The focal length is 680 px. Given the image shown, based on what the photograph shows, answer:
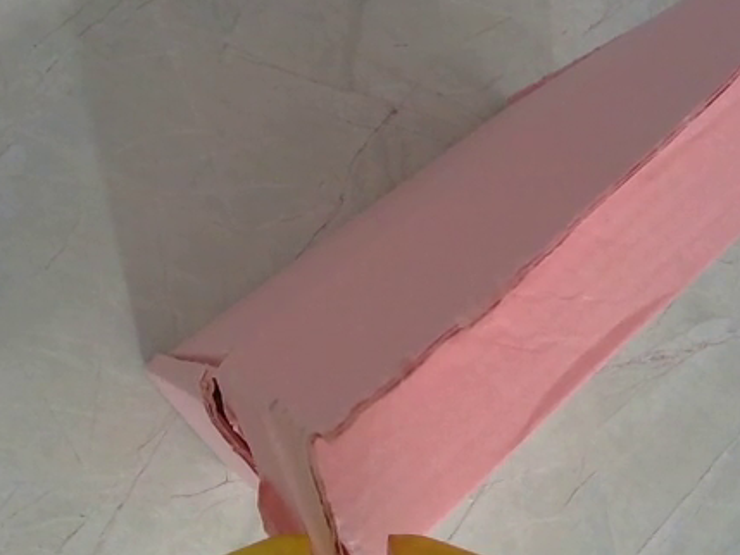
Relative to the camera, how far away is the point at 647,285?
0.125 m

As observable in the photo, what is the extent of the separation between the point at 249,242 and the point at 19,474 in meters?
0.091

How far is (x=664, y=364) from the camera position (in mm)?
266

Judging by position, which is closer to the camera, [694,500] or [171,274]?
[171,274]

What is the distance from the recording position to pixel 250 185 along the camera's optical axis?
0.208 metres

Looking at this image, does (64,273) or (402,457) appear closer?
(402,457)

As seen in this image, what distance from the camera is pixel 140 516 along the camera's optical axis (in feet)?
0.611

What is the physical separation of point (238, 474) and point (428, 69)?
0.147 meters

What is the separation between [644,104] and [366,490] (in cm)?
7.8

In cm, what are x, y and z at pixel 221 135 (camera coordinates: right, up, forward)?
(-4.5, 4.3, 20.6)

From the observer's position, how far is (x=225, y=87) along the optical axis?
0.682 ft

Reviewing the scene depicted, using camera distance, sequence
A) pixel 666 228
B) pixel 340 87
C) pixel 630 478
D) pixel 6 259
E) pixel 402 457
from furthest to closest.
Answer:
pixel 630 478, pixel 340 87, pixel 6 259, pixel 666 228, pixel 402 457

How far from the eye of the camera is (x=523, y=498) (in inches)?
9.27

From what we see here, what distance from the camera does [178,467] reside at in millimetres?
192

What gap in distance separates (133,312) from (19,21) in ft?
0.283

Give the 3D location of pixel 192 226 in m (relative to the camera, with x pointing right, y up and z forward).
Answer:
(-0.053, 0.015, 0.200)

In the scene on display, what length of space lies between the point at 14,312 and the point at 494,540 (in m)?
0.169

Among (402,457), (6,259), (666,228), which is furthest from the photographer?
(6,259)

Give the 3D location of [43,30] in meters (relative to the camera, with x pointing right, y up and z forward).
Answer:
(-0.091, 0.069, 0.189)

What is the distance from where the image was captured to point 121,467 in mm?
186

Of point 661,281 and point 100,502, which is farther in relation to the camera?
point 100,502

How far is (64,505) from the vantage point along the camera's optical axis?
7.04 inches

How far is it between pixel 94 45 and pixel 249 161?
0.054 meters
